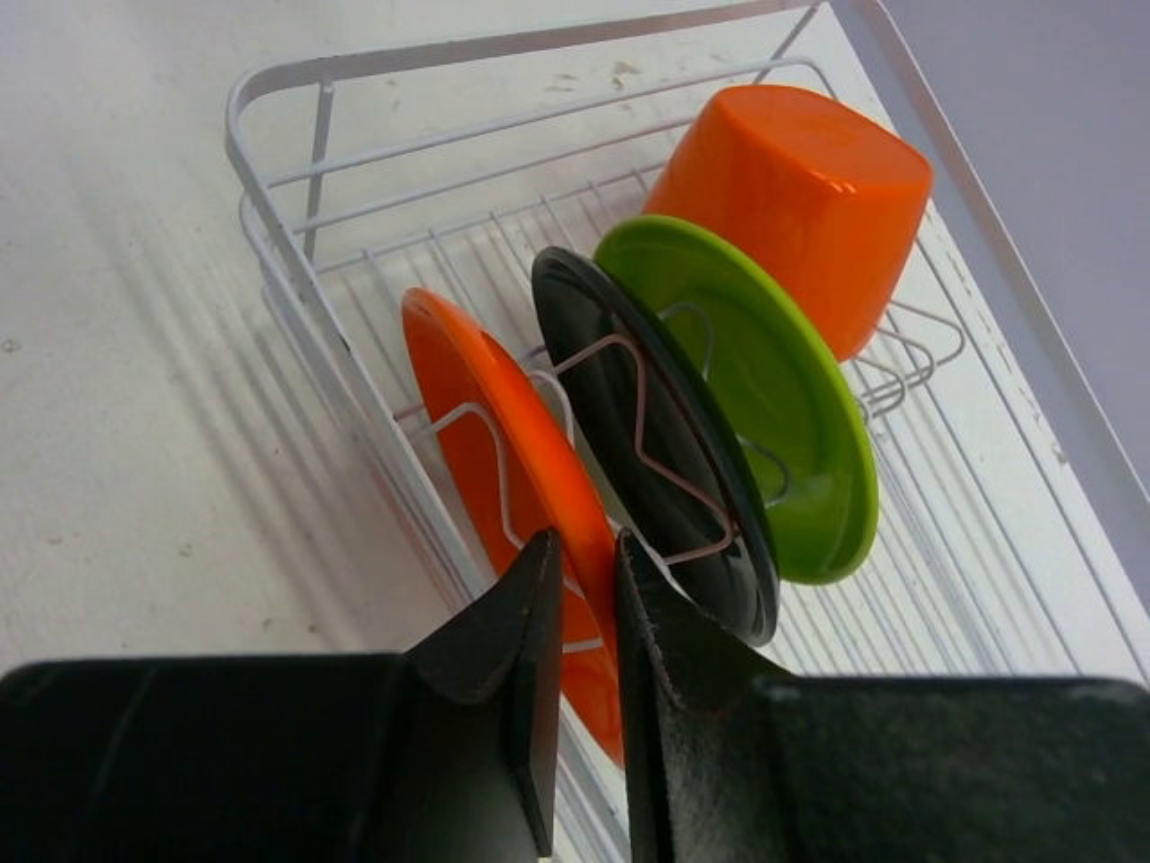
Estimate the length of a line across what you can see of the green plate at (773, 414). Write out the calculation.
Real size ≈ 12.7 cm
Opposite edges: (661, 216), (861, 559)
Apparent size = √((861 - 661)² + (559 - 216)²) = 397 px
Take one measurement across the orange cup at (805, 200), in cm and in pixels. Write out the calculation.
Real size ≈ 9.8 cm
Opposite edges: (698, 120), (901, 272)
Apparent size = √((901 - 698)² + (272 - 120)²) = 254 px
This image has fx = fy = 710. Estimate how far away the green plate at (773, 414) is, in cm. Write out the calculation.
Distance from the camera = focal length × real size / apparent size = 710 × 12.7 / 397 = 22.7 cm
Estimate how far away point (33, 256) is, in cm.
23.5
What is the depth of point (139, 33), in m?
0.270
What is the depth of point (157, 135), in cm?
26.4
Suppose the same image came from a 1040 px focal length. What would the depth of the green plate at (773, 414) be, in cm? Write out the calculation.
Distance from the camera = focal length × real size / apparent size = 1040 × 12.7 / 397 = 33.3 cm
